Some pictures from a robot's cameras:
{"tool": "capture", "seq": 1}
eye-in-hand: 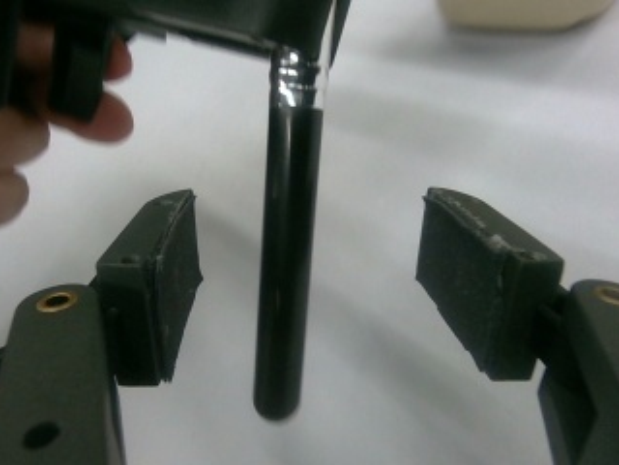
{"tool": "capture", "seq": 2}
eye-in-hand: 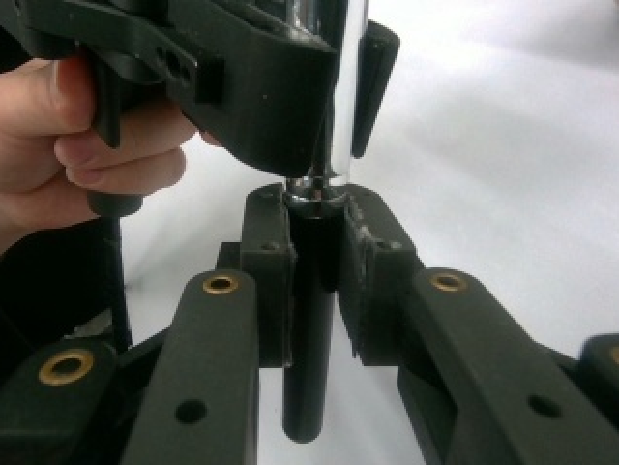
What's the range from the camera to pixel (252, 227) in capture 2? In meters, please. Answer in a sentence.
Pixel (252, 227) in capture 2 has a depth from the camera of 0.087 m.
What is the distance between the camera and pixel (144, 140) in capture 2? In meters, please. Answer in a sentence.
The depth of pixel (144, 140) in capture 2 is 0.154 m.
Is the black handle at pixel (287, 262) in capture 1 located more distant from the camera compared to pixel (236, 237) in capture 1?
no
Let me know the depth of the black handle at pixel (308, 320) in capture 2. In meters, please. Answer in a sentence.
From where the picture was taken, the black handle at pixel (308, 320) in capture 2 is about 0.101 m away.
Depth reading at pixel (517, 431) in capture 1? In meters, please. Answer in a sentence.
The distance from the camera to pixel (517, 431) in capture 1 comes out to 0.123 m.
